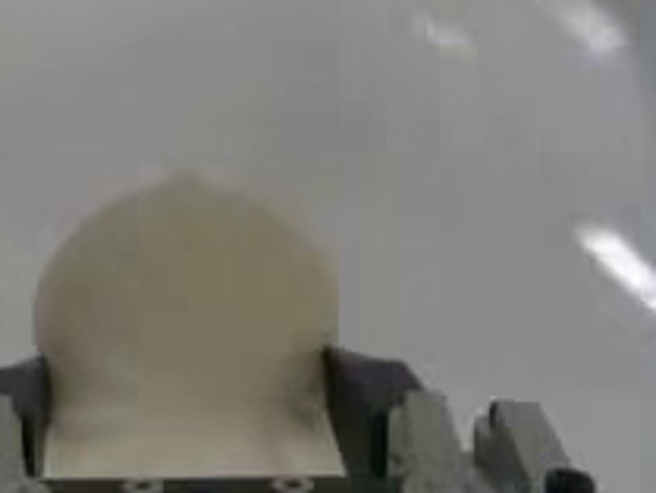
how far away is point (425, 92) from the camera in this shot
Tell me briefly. 0.35 meters.
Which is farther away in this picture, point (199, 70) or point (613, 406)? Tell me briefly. Point (613, 406) is further.
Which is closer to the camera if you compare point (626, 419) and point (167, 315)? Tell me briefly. Point (167, 315), it seems.
